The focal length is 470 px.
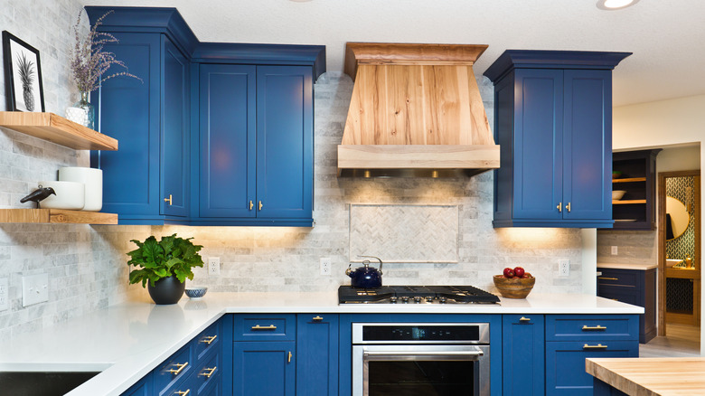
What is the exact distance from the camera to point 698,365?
5.43ft

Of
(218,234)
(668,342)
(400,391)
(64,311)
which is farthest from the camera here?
(668,342)

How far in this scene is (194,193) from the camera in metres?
2.93

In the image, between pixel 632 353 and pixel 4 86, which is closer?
pixel 4 86

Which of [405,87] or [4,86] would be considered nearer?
[4,86]

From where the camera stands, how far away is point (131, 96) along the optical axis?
2.47 metres

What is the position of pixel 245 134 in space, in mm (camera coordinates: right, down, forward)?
(-677, -402, 2965)

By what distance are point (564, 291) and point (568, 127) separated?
1.21m

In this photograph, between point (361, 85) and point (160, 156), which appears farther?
point (361, 85)

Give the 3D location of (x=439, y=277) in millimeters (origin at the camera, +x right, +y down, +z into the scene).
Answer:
(626, 568, 3369)

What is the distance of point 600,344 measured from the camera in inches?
110

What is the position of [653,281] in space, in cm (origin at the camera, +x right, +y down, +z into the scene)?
(350, 97, 547)

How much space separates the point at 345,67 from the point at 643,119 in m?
2.88

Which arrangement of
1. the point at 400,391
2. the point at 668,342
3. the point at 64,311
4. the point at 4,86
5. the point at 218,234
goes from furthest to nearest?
the point at 668,342 > the point at 218,234 > the point at 400,391 > the point at 64,311 > the point at 4,86

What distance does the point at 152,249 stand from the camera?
2615 mm

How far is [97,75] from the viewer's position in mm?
2273

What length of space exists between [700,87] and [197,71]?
12.5 feet

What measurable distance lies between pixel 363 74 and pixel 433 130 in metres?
0.56

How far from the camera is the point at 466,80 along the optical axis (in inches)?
118

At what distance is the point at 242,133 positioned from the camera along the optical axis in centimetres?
296

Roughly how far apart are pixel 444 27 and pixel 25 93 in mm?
2059

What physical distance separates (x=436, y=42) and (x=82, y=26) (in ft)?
6.43

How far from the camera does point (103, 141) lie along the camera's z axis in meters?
2.12
